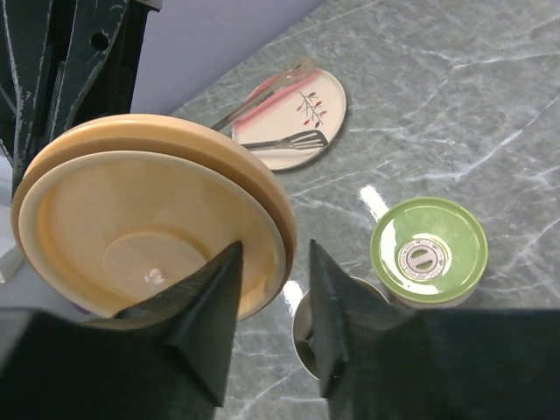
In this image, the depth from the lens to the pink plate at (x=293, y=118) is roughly 0.588m.
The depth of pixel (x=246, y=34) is 0.712m.
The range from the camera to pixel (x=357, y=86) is 0.571m.
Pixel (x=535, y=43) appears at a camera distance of 0.474m.
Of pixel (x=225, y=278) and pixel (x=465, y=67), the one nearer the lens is pixel (x=225, y=278).
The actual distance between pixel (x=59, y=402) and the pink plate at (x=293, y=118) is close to 0.578m.
